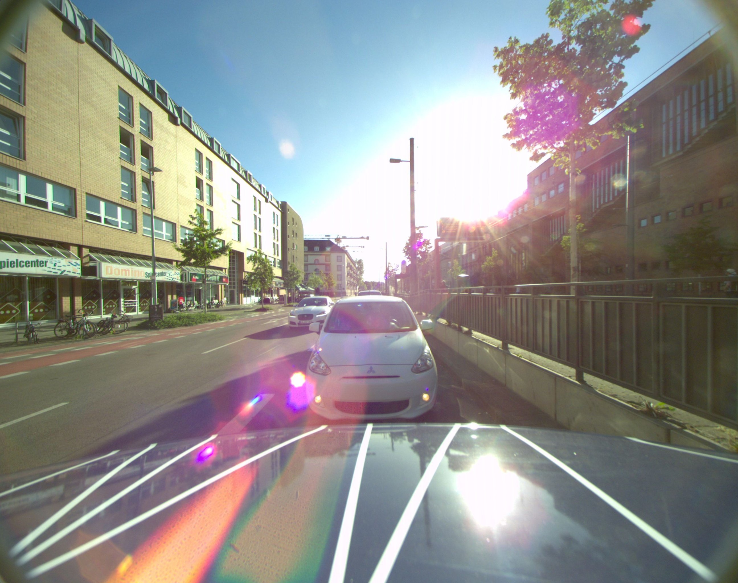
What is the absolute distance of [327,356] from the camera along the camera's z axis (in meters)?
3.25

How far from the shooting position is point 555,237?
130 feet

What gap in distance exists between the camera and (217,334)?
11.9 m

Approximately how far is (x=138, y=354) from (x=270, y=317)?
11.7 meters

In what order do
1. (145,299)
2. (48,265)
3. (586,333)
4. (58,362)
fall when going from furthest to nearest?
(145,299)
(48,265)
(58,362)
(586,333)

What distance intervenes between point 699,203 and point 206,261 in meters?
38.9

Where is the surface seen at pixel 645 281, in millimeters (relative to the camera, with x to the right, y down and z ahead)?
(27132, -1249, 25521)

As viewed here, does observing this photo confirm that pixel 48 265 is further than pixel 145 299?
No

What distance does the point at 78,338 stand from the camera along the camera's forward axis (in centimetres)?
1128

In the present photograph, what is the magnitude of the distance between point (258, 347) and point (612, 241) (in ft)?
124

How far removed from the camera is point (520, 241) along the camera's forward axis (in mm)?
48986

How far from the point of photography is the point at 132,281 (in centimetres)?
1866

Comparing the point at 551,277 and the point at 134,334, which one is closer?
the point at 134,334

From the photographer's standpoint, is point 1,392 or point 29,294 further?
point 29,294

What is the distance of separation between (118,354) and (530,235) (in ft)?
169

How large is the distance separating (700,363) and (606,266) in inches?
1494

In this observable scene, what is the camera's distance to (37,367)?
6.90 metres

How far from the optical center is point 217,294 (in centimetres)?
3061

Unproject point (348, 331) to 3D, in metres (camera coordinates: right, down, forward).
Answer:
(-0.40, 0.69, 4.84)

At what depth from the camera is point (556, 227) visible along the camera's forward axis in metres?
39.7

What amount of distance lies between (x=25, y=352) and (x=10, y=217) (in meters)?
8.62

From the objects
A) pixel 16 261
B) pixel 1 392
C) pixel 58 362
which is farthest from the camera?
pixel 16 261

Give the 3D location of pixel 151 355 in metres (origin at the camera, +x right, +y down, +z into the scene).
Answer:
(-6.69, 1.86, 7.93)
